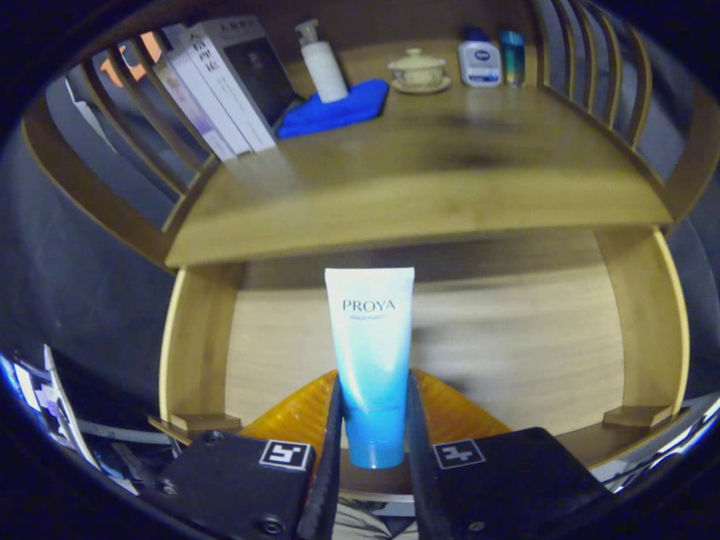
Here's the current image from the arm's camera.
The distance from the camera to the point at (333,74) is 283 mm.
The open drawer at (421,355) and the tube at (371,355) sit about 148 mm from each other.
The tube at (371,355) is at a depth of 116 mm.
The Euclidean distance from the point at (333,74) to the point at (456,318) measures 407 mm.
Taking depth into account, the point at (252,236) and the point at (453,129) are 232 mm apart.
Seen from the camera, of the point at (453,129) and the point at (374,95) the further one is the point at (374,95).
